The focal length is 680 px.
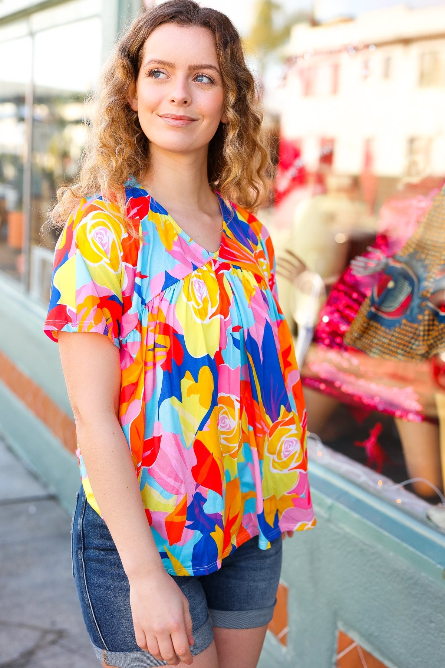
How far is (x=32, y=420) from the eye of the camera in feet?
14.0

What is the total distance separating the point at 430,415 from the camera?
7.23ft

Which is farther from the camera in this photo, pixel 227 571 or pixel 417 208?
pixel 417 208

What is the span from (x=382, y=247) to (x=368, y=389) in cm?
50

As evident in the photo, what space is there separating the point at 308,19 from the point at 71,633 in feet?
8.61

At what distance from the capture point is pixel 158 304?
1216 millimetres

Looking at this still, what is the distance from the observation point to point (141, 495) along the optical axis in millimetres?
1216

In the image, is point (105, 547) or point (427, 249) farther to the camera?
point (427, 249)

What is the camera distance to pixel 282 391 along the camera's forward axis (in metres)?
1.44

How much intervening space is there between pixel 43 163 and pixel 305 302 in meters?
2.61

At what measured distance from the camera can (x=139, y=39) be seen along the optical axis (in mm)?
1375

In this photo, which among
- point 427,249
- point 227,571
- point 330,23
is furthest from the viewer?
point 330,23

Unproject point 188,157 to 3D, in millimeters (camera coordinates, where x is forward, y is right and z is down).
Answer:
(1398, -70, -364)

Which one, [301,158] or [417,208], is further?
[301,158]

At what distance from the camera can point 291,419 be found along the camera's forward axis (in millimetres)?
1455

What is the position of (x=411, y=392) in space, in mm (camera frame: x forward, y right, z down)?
(2256, 630, 193)

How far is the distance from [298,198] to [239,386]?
167 centimetres

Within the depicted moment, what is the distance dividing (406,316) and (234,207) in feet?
2.90

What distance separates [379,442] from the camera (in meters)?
2.39

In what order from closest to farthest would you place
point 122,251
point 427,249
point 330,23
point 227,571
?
1. point 122,251
2. point 227,571
3. point 427,249
4. point 330,23

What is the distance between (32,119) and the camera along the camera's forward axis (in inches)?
184

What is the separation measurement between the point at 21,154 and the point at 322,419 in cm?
341

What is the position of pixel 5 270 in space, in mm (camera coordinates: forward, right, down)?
(5301, -1695, -494)
